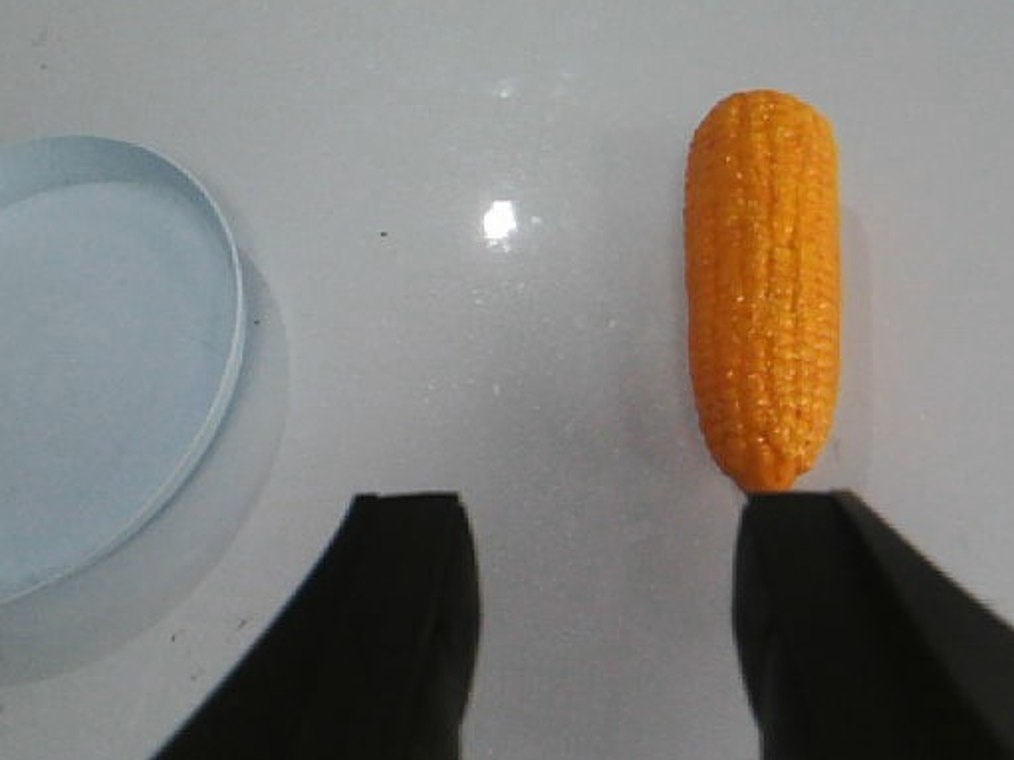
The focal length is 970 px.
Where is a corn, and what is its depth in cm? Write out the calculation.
Pixel: (760, 183)
Edges: (687, 290), (838, 290)
Span in the image = 838 - 687 = 151 px
Physical span ≈ 4.6 cm
Depth = focal length * physical span / span in the image = 970 * 4.6 / 151 = 29.5 cm
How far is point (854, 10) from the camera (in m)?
0.38
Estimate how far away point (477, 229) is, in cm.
36.8
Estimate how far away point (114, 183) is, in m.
0.40
